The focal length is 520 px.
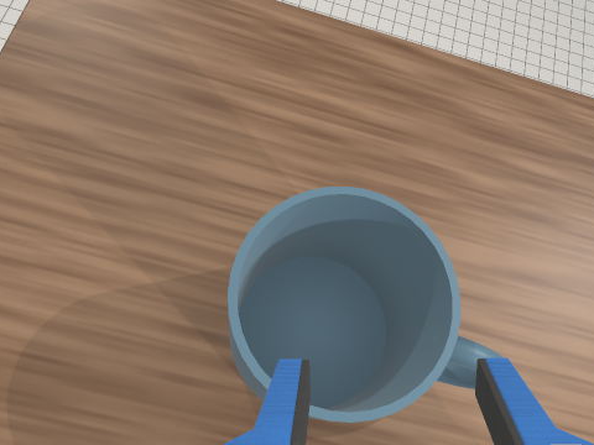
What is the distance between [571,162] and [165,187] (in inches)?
9.26

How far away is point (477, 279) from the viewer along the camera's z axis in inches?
10.77

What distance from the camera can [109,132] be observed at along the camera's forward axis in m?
0.277

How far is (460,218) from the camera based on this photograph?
284 millimetres

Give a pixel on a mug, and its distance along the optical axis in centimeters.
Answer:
[349, 304], 25.7 centimeters

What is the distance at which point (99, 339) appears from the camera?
9.60 inches

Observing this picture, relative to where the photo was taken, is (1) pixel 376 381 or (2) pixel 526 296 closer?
(1) pixel 376 381

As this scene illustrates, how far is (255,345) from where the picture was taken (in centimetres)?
24.6

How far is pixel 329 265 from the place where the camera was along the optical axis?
0.263 meters

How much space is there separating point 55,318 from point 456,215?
20.6 centimetres

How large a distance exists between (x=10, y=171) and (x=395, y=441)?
0.226 m

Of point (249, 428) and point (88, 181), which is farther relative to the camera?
point (88, 181)

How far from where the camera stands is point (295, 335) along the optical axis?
25.0 cm

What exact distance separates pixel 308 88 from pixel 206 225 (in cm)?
10.0

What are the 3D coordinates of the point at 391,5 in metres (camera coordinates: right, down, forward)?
(0.255, -0.583, 1.390)

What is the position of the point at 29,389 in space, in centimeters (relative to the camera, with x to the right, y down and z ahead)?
(-11.5, 7.2, 23.4)

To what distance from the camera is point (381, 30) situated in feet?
4.459
